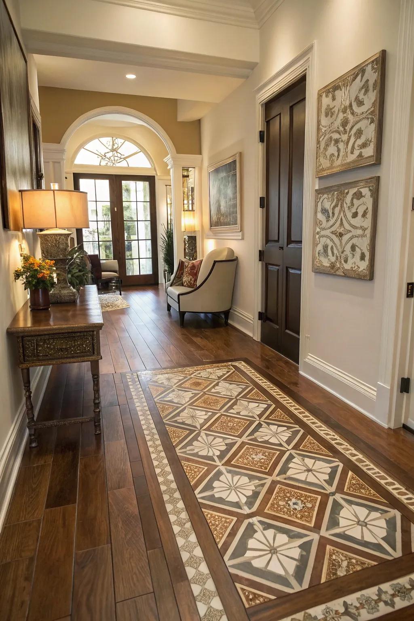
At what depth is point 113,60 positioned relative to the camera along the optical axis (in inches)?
144

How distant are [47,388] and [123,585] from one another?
2.10m

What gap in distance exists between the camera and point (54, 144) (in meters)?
5.46

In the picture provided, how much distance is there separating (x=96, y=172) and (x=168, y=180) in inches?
60.1

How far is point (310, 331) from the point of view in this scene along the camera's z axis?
3.21 metres

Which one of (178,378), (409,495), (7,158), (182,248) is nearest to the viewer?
(409,495)

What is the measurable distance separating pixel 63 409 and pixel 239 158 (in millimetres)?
3296

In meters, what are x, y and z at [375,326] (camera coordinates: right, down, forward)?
(1.05, 0.10, 2.46)

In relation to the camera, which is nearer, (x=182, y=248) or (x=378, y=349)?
(x=378, y=349)

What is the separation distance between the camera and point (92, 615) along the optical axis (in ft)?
4.13

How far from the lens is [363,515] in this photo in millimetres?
1681

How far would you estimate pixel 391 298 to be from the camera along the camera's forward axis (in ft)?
7.54

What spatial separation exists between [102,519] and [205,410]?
113 centimetres

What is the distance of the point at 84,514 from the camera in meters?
1.71

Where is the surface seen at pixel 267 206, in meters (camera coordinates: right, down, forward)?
(0.61, -1.05, 4.02)

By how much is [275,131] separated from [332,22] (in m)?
1.11

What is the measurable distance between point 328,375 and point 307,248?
3.29ft

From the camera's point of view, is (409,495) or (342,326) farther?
(342,326)

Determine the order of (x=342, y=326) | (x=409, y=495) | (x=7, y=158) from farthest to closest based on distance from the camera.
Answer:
1. (x=342, y=326)
2. (x=7, y=158)
3. (x=409, y=495)

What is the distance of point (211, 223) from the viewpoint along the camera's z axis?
19.0ft

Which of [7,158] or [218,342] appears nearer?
[7,158]

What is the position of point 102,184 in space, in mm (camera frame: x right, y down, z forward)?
(-2231, -2680, 8461)

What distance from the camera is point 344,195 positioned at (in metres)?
2.62
